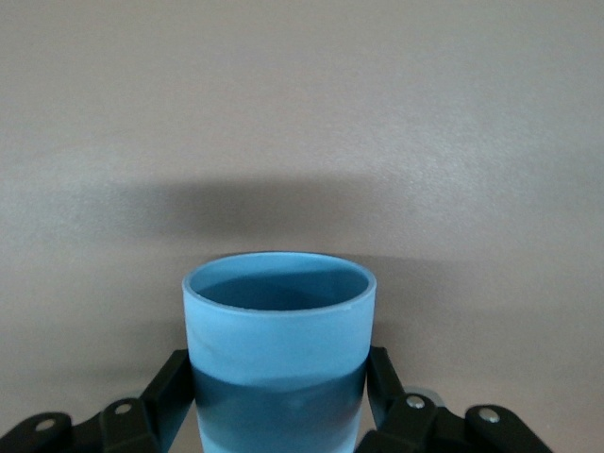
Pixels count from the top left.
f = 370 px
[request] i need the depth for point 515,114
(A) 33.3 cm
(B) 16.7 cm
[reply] B
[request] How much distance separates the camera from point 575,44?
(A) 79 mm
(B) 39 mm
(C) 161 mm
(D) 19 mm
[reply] C
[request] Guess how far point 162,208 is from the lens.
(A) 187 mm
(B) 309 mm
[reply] A
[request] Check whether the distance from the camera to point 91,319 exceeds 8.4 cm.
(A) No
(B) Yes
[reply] B
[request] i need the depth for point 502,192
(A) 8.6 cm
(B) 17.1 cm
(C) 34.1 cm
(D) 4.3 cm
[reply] B
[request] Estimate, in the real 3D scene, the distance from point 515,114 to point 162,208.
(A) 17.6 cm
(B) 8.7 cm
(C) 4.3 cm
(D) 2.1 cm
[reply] A
